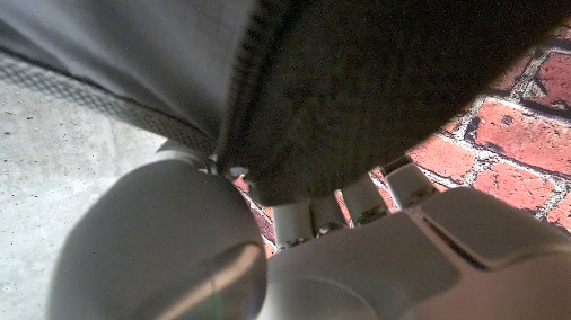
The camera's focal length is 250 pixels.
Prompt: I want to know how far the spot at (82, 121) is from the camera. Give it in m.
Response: 0.793

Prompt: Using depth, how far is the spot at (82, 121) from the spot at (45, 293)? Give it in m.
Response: 0.586

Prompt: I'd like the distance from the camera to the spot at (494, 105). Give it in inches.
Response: 13.4

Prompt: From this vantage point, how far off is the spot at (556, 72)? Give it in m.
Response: 0.298

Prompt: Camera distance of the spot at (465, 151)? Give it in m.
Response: 0.378

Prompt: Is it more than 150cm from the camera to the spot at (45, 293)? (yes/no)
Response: no

